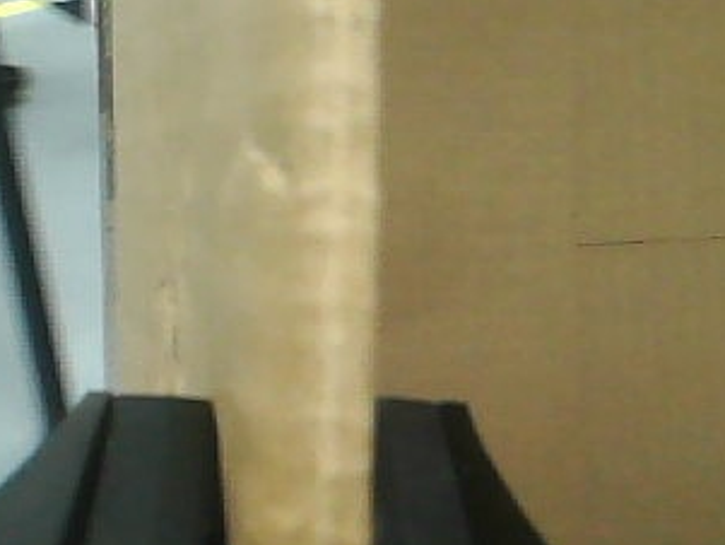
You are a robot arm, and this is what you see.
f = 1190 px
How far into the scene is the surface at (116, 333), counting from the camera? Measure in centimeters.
Maybe 23.9 cm.
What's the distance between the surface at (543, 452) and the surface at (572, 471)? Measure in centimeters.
About 1.1 cm apart.
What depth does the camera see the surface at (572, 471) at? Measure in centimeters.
Approximately 35.5 cm.
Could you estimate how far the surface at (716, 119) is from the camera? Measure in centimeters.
Estimated at 36.1 cm.
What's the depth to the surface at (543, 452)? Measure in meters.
It's about 0.352 m away.
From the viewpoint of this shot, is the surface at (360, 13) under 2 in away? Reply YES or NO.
NO.
